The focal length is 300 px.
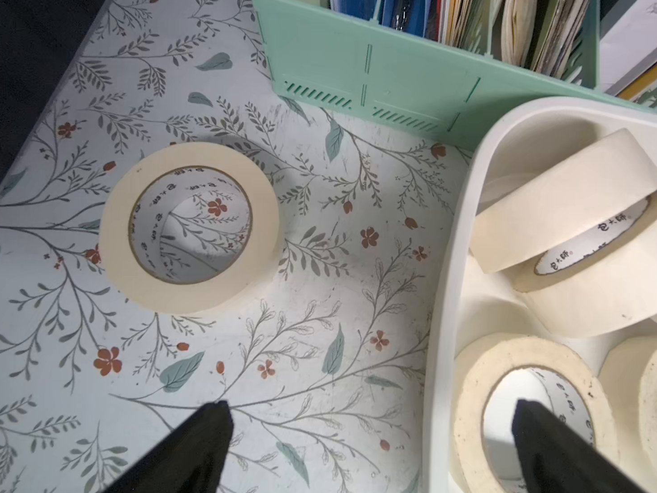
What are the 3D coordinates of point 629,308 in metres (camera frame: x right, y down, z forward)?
(0.159, 0.031, 0.139)

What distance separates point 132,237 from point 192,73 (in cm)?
15.7

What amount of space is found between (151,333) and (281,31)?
0.740 ft

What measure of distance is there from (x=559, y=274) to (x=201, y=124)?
29.8cm

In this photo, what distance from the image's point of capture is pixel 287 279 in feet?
0.812

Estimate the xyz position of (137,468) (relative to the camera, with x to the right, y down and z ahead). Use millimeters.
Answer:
(-42, 46, 74)

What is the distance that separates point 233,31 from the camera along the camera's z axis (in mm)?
303

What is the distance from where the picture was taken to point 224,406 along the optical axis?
101 mm

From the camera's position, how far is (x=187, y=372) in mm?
233

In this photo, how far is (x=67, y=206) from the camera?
265 mm

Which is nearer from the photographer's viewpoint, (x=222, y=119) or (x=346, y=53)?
(x=346, y=53)

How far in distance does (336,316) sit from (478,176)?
141mm

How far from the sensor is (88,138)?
27.8cm

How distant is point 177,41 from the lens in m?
0.300

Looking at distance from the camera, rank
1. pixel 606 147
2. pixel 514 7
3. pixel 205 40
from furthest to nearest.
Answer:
1. pixel 205 40
2. pixel 514 7
3. pixel 606 147

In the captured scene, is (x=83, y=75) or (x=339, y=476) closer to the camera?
(x=339, y=476)

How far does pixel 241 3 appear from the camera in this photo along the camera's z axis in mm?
311

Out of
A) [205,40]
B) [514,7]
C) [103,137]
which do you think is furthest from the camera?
[205,40]

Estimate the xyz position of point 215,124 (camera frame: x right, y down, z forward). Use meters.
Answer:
(-0.097, -0.101, 0.281)

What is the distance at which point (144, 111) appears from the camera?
28.4cm

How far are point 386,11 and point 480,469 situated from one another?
29.3cm

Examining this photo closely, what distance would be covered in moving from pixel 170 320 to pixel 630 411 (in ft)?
1.101

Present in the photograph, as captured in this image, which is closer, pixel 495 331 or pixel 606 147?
pixel 606 147
